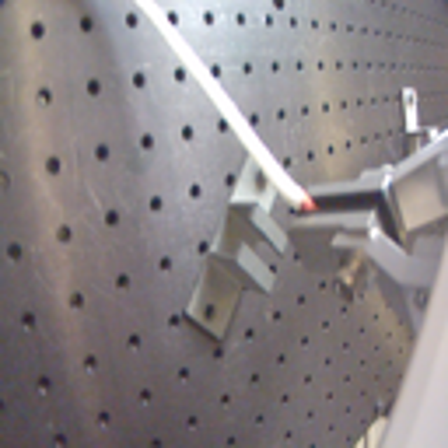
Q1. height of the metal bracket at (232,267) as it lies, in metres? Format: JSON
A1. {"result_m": 0.029}

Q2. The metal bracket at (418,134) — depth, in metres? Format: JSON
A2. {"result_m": 0.353}

